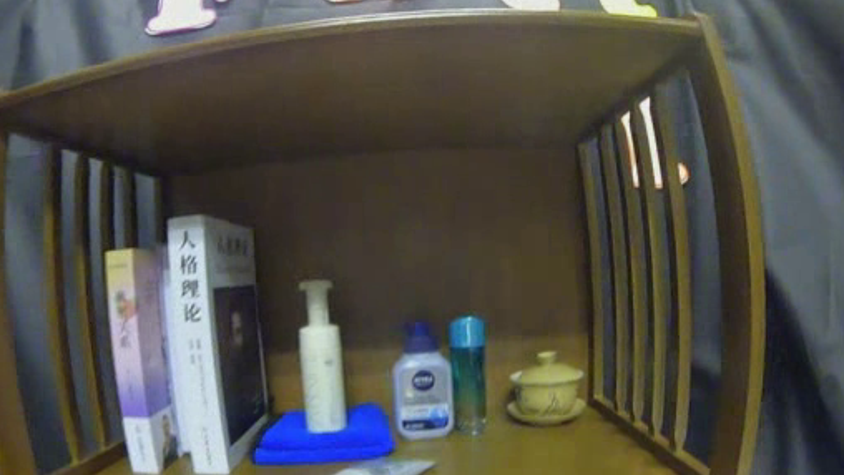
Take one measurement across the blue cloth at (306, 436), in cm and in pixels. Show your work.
True size ≈ 11.6 cm
Endpoints: (260, 441), (389, 429)
Size in pixels = sqrt((389 - 260)^2 + (441 - 429)^2) = 130 px
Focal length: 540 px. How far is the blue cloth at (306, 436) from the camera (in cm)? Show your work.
Distance from the camera = focal length * true size / size in pixels = 540 * 11.6 / 130 = 48.2 cm
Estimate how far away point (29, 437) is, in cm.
37.5
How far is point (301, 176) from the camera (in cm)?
60.3
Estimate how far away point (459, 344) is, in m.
0.495
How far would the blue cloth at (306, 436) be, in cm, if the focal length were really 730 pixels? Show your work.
Distance from the camera = focal length * true size / size in pixels = 730 * 11.6 / 130 = 65.1 cm
